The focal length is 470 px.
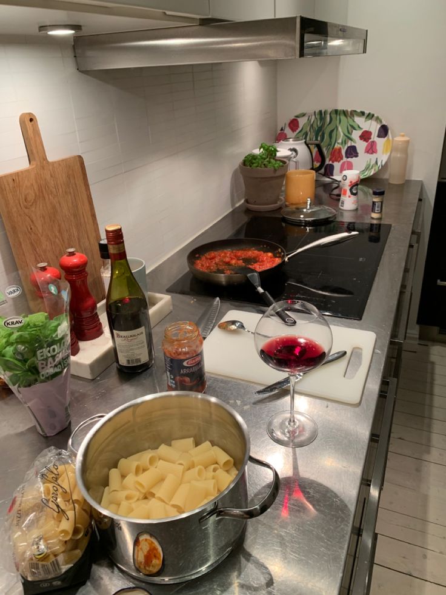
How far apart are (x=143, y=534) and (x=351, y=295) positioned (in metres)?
0.93

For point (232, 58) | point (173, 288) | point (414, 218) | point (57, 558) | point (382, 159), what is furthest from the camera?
point (382, 159)

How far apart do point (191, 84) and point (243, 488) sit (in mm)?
1435

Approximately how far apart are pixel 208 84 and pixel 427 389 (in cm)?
168

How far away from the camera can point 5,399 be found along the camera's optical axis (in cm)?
98

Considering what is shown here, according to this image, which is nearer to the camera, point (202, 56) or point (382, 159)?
point (202, 56)

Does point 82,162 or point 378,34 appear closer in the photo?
point 82,162

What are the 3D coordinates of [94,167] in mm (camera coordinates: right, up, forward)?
(-341, 345, 1244)

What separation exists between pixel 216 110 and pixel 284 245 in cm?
62

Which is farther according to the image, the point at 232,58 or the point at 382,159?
the point at 382,159

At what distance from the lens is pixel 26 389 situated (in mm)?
797

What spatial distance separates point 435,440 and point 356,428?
1.32m

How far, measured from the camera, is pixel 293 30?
91 centimetres

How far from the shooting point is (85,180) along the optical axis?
1.17 metres

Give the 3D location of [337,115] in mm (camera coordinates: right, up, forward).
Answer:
(569, 905, 2330)

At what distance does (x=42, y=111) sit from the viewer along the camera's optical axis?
1.07 m

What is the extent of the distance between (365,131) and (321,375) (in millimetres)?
1694

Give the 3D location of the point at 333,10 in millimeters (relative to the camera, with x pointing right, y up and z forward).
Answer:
(477, 1239, 2020)

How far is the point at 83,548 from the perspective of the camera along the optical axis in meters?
0.61

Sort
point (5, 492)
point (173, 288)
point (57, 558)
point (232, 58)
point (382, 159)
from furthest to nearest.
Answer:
point (382, 159), point (173, 288), point (232, 58), point (5, 492), point (57, 558)

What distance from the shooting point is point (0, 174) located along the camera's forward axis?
0.97 m

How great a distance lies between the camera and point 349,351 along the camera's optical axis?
107 centimetres

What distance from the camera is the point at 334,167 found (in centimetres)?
239
